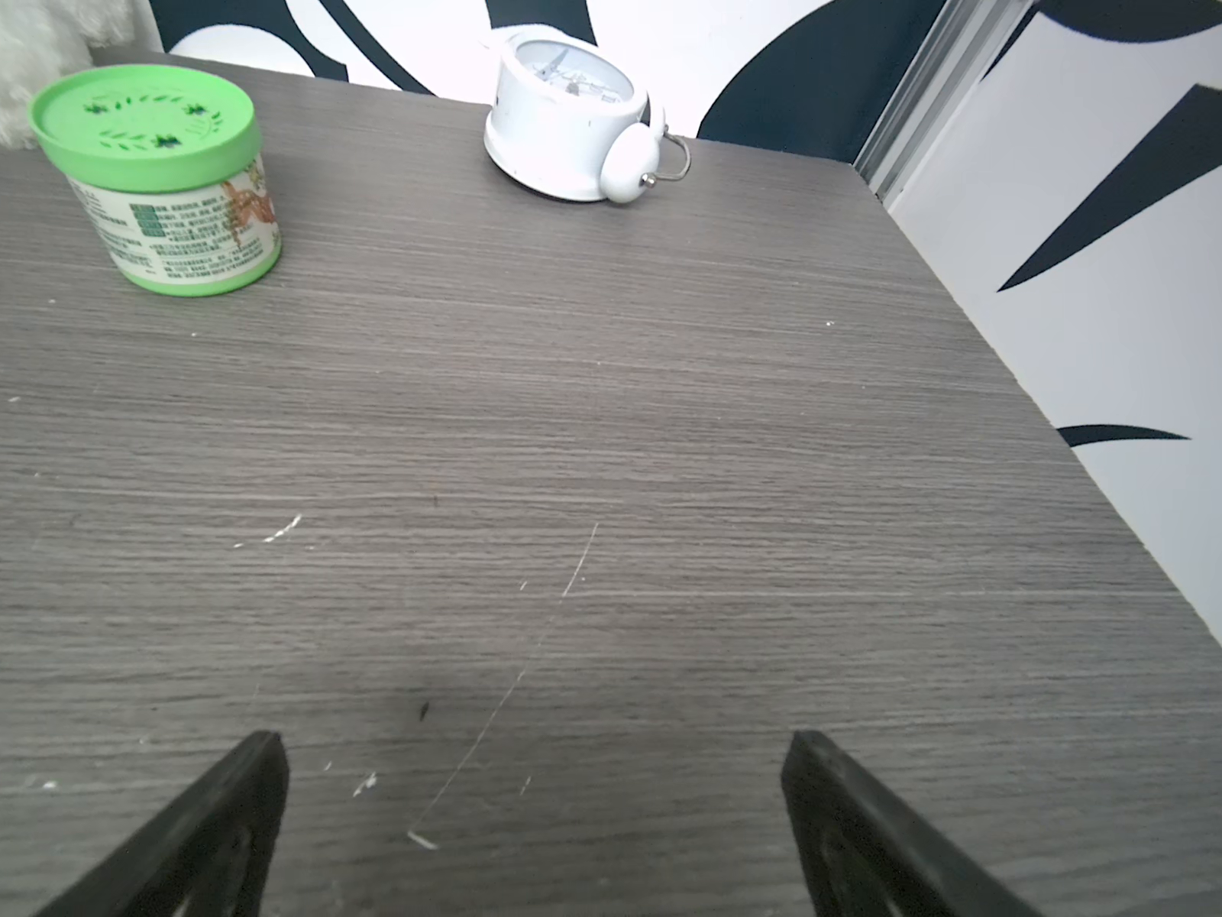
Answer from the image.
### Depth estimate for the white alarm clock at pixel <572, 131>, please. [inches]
10.9 in

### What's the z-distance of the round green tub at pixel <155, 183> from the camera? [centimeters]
17.2 cm

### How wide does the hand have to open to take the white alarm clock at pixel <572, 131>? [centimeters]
10.3 cm

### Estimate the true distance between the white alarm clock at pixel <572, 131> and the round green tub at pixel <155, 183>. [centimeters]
19.5 cm

